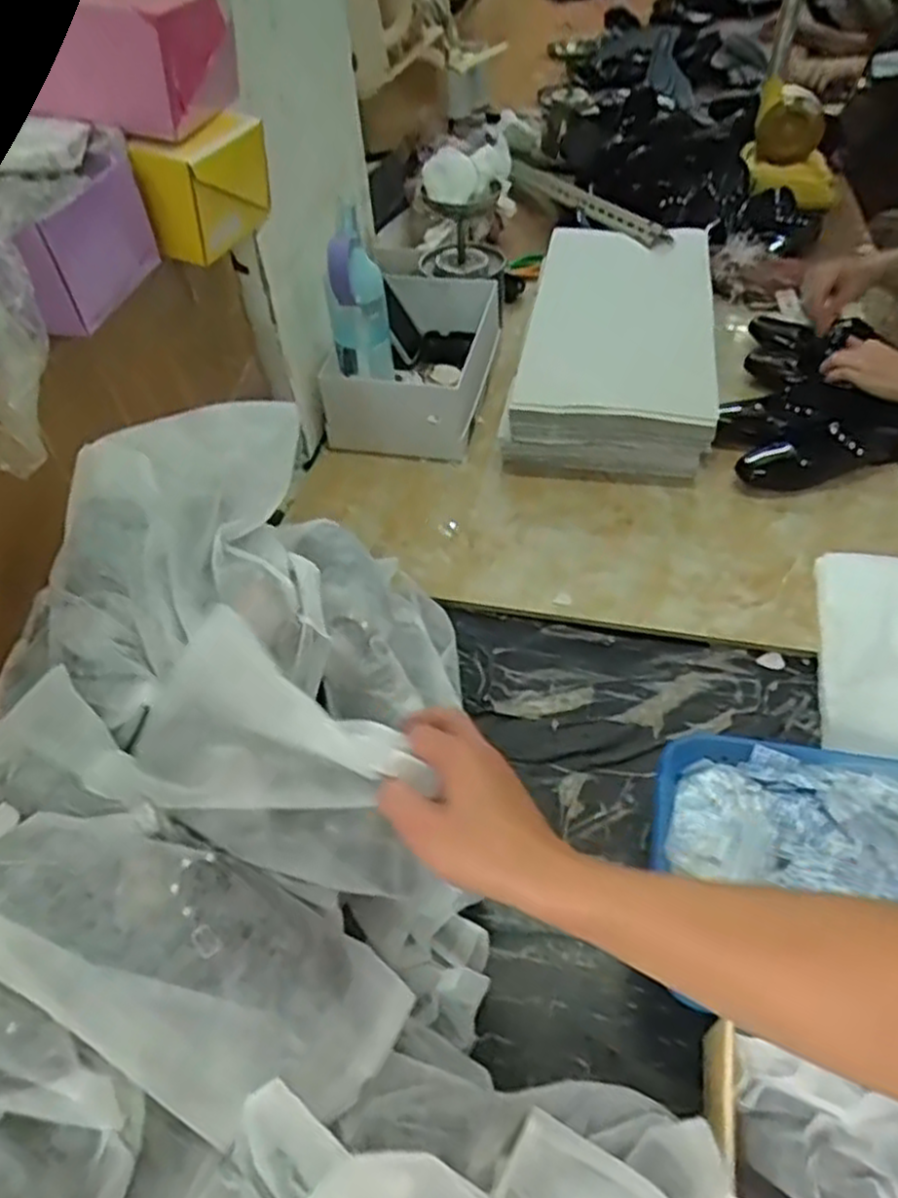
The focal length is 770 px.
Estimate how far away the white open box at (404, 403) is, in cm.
118.8
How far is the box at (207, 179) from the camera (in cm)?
74.4
